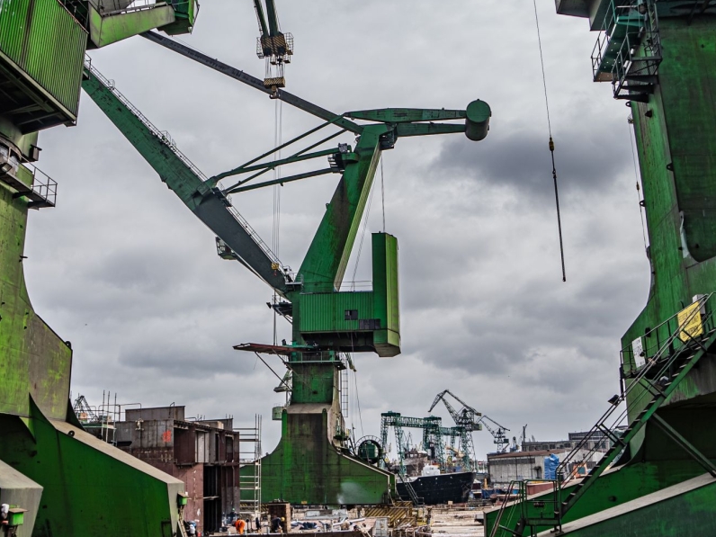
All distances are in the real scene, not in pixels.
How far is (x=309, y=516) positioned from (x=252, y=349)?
10779 millimetres

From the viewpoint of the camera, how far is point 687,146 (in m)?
17.8

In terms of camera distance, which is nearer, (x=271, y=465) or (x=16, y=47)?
(x=16, y=47)

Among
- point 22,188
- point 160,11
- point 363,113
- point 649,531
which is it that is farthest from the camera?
point 363,113

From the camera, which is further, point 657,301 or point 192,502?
point 192,502

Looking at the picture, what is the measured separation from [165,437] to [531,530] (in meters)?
16.7

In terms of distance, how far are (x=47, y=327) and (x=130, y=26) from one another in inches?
356

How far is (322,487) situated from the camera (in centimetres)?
3915

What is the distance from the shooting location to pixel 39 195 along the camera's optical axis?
17803 mm

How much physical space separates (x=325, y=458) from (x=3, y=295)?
2545cm

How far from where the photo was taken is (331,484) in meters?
39.1

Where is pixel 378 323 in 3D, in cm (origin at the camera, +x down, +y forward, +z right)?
(282, 3617, 101)

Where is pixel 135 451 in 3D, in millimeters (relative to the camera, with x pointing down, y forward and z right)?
(7079, 26876, -8640)

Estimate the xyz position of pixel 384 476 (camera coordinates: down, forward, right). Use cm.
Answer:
(1170, 3963, 146)

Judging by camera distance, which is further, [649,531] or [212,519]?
[212,519]

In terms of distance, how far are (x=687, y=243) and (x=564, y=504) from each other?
24.3 ft

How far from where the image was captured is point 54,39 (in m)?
16.6

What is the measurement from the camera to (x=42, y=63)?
1606cm

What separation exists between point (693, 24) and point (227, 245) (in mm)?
24629

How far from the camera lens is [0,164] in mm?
16068

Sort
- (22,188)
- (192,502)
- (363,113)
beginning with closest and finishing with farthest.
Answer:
(22,188)
(192,502)
(363,113)

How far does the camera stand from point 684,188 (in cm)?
1759

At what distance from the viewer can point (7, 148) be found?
16631 mm
